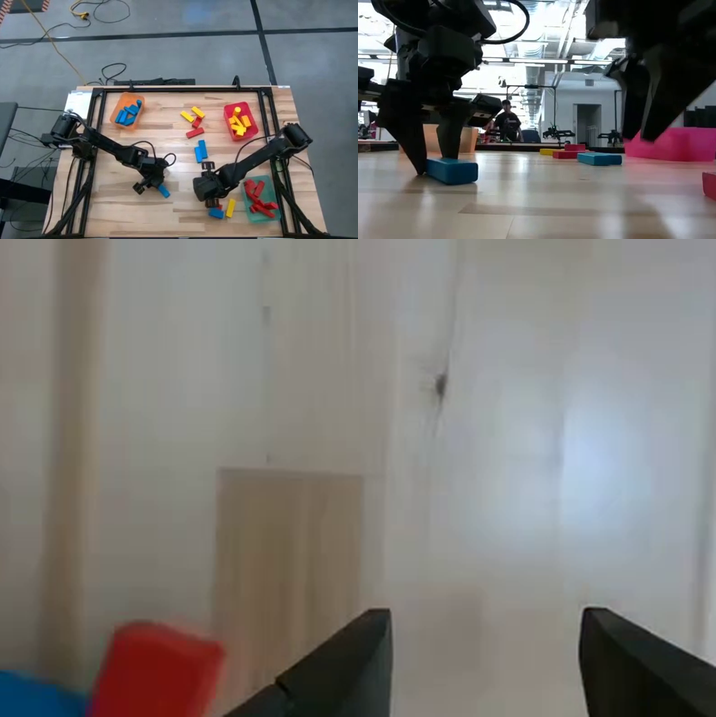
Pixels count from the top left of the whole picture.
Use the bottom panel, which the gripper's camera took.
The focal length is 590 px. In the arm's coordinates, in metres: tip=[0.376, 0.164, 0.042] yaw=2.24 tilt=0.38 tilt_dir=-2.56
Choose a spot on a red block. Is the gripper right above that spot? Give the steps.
Red block: at (153, 681)
Spot straight below the gripper: (463, 609)
Offset right in the image ≈ -0.073 m
Offset up in the image ≈ -0.015 m
Image right, in the arm's axes = (cos(yaw), sin(yaw)) = (cos(2.24), sin(2.24)) = (-0.620, 0.784)
Image up, in the arm's axes = (-sin(yaw), cos(yaw)) = (-0.784, -0.620)
Move = offset right × image right + offset up × image up = -0.073 × (-0.620, 0.784) + (-0.015) × (-0.784, -0.620) = (0.057, -0.048) m
Target = tip + move = (0.376, 0.164) + (0.057, -0.048) = (0.433, 0.116) m
Length of the move = √(0.057² + (-0.048)²) = 0.075 m
Lined up (within 0.02 m)? 0.075 ≥ 0.02, so no
